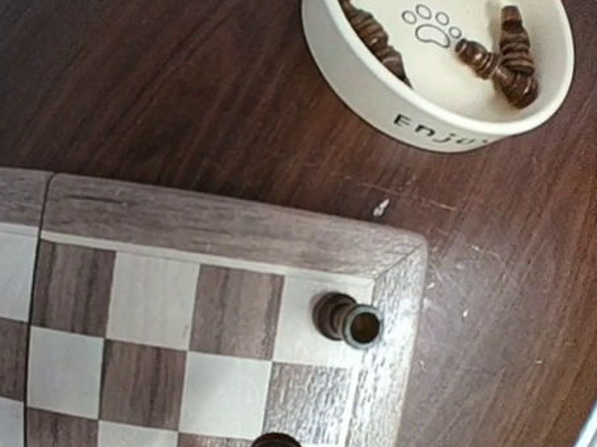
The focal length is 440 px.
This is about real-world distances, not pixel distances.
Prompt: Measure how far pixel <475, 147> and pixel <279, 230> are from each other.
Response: approx 10.6 cm

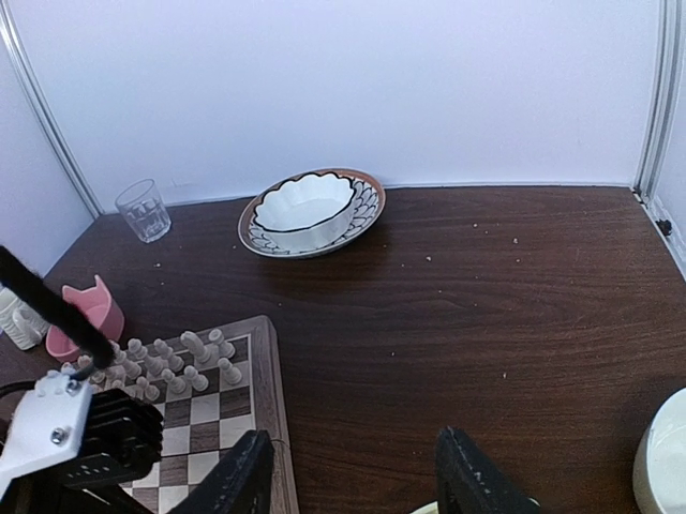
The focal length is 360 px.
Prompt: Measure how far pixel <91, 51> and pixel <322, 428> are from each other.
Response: approx 75.4 cm

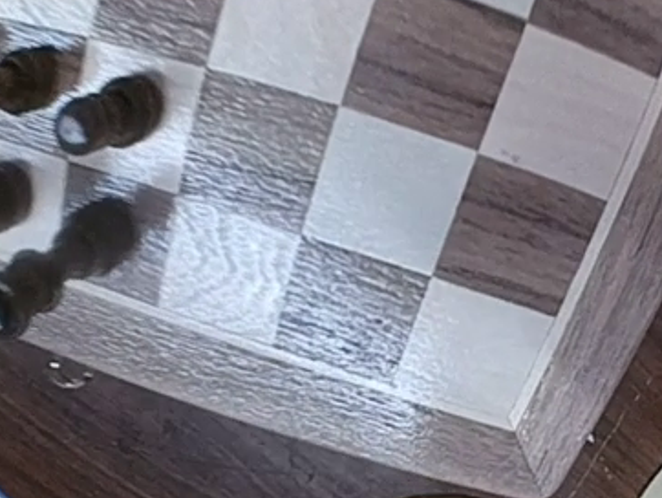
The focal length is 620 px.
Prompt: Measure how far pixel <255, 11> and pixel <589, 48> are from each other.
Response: approx 7.0 cm

